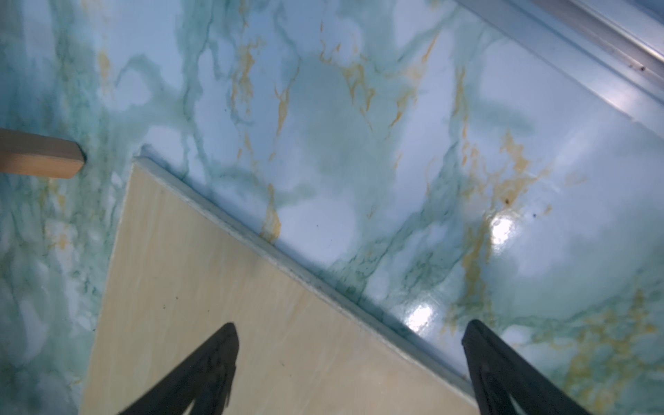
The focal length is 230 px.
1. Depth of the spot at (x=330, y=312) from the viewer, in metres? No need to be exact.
0.12 m or so.
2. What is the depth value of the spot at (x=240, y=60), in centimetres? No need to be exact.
About 11 cm from the camera.
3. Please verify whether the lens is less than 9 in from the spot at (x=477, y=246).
Yes
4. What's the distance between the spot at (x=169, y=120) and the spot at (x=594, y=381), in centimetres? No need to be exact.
It's about 23 cm.
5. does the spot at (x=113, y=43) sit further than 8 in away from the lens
No
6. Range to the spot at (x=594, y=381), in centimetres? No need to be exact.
10 cm.
